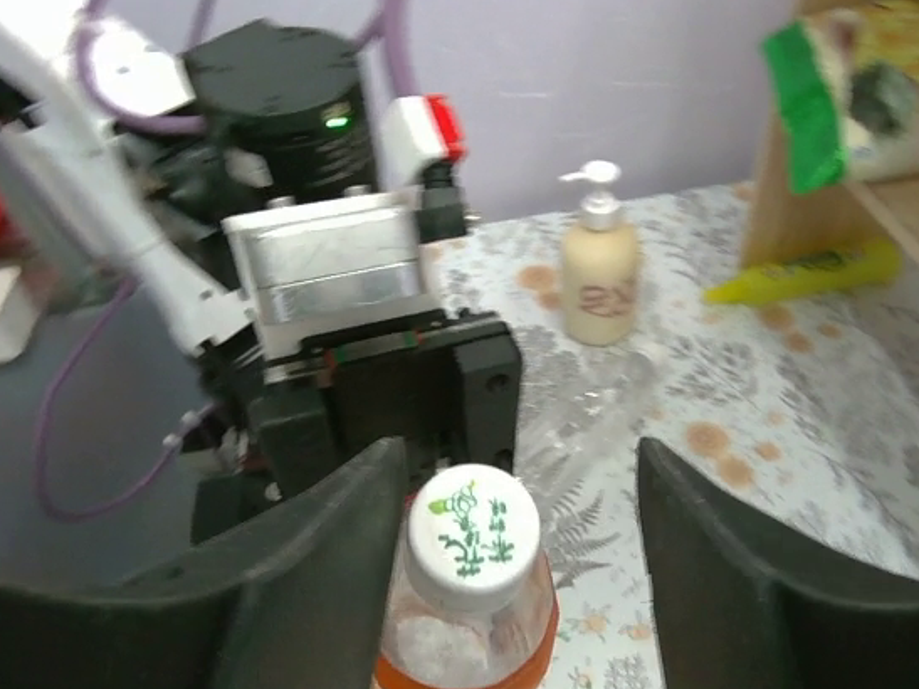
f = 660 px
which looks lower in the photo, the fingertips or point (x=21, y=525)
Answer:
In the photo, point (x=21, y=525) appears lower than the fingertips.
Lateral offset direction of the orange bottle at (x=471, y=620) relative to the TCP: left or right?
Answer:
Left, judging by the image.
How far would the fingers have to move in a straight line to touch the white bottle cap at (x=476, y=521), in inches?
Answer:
About 0.7 inches from the white bottle cap at (x=476, y=521).
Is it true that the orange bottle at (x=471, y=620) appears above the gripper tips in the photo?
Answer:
No.
